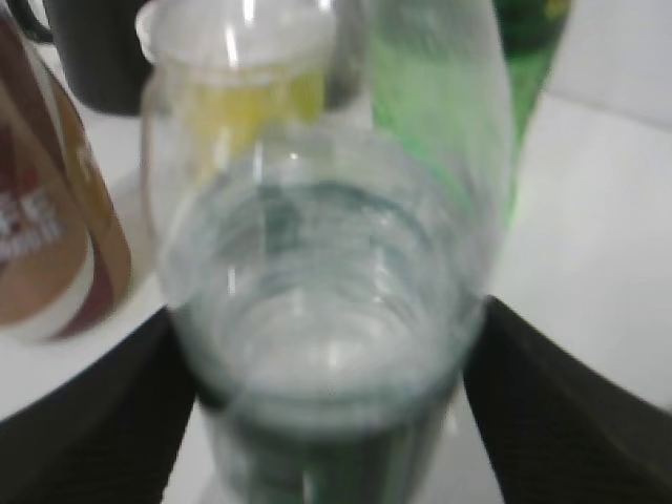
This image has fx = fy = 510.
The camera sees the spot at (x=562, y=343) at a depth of 18.2 cm.
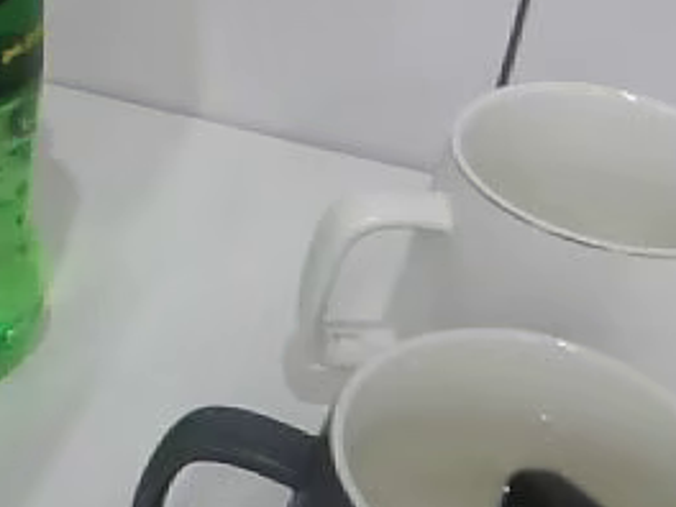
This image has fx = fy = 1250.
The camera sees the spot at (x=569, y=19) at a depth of 43.8 cm.
